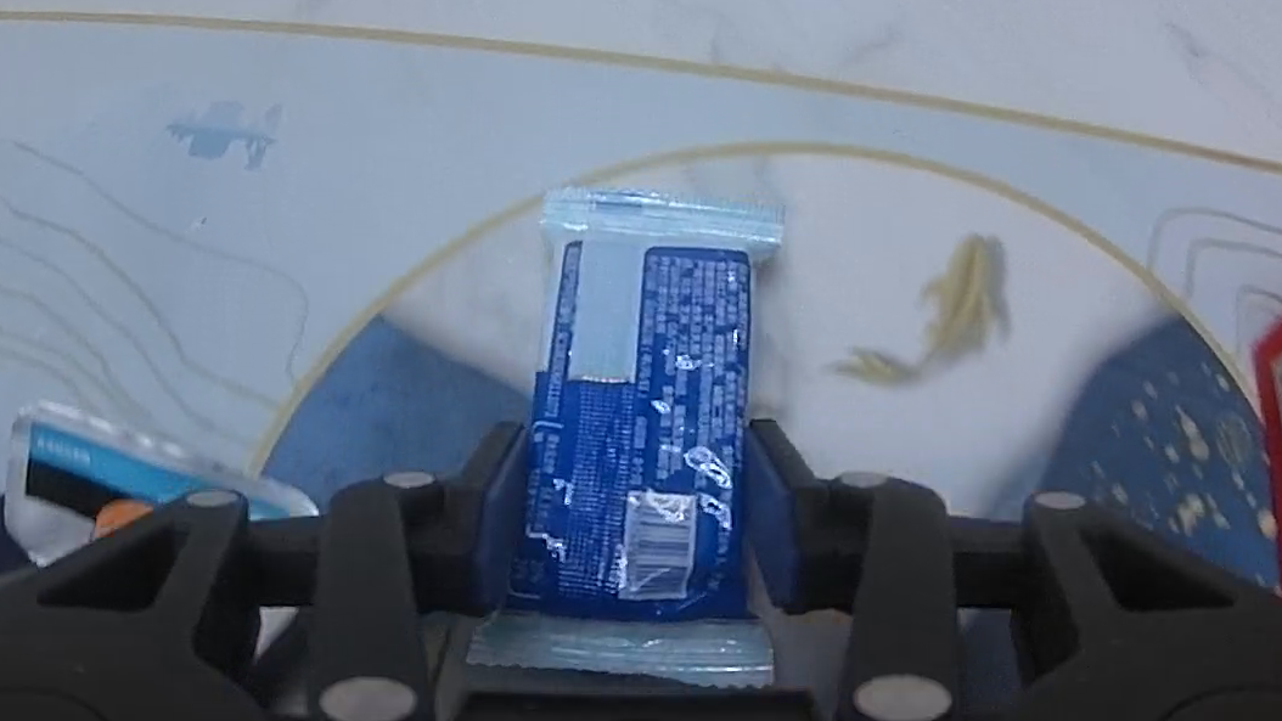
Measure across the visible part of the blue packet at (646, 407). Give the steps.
Real span ≈ 3.6 cm
Edges: (534, 398), (745, 416)
Span in pixels = √((745 − 534)² + (416 − 398)²) = 212 px
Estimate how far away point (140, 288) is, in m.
0.20
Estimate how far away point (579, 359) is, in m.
0.15
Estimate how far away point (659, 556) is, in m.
0.14
